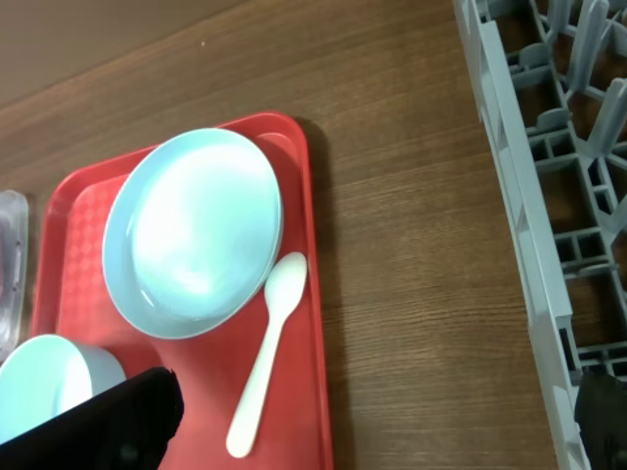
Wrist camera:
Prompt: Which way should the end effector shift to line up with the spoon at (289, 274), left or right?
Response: Left

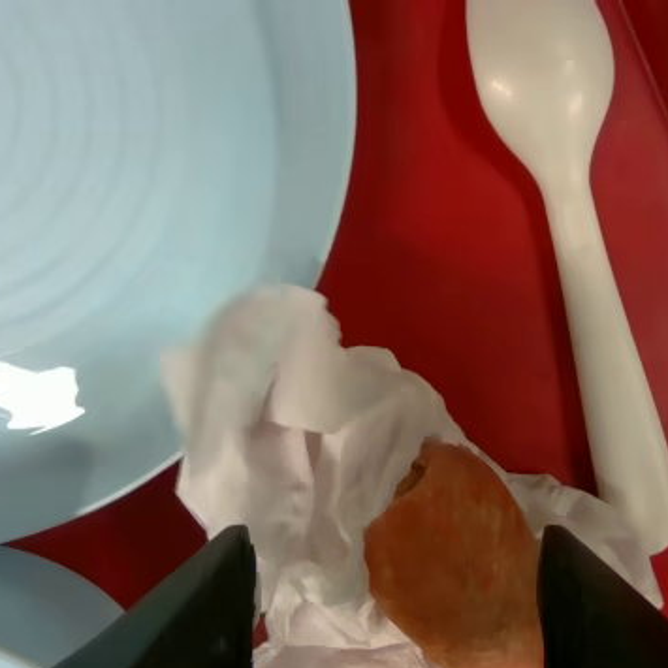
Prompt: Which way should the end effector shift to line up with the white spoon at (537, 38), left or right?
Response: Right

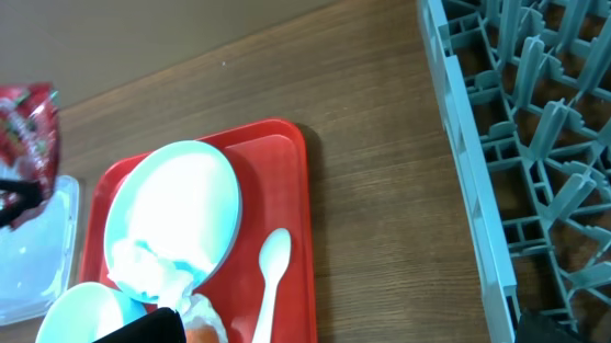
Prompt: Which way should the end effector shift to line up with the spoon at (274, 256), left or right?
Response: Left

